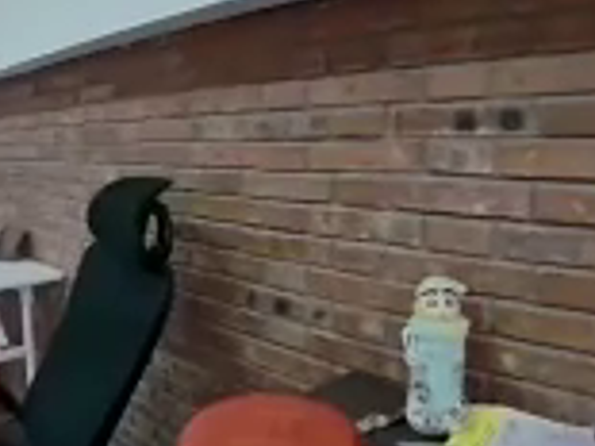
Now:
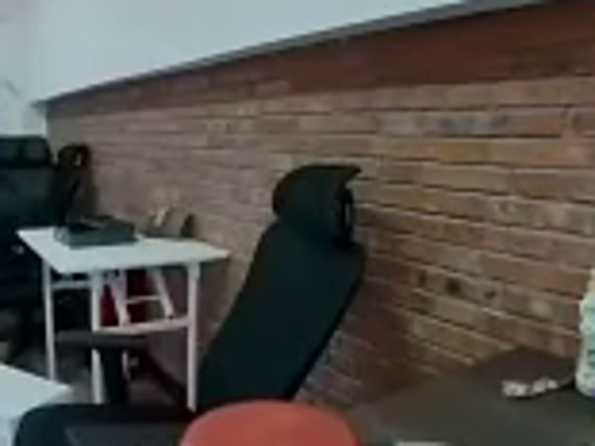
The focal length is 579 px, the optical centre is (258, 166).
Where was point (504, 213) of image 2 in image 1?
[327, 224]
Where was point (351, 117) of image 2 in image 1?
[171, 122]
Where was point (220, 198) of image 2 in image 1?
[53, 213]
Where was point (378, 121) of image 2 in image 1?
[197, 126]
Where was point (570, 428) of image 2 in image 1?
out of view
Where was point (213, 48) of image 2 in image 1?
[31, 51]
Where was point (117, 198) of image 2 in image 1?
out of view
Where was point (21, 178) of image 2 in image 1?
out of view
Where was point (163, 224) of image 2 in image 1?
out of view
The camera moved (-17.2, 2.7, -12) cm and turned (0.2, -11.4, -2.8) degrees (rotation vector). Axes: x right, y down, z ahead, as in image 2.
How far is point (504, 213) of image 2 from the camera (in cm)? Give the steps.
In image 1: (327, 224)
Lens distortion: too large to triangulate
Depth by eye ≈ 112.1 cm
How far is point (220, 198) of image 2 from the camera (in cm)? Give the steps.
In image 1: (53, 213)
Lens distortion: too large to triangulate
Depth by eye ≈ 210.6 cm
